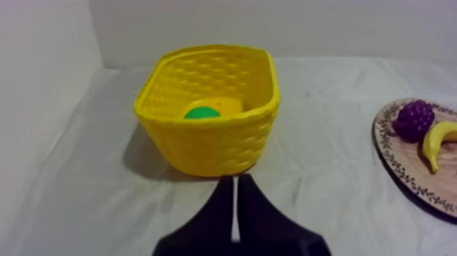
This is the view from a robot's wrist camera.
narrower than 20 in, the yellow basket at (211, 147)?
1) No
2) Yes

2

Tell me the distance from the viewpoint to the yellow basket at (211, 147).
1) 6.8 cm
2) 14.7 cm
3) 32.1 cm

3

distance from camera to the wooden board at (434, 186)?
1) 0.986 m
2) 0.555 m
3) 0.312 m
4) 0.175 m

3

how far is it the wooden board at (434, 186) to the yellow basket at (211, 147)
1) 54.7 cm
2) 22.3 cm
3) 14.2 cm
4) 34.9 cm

4

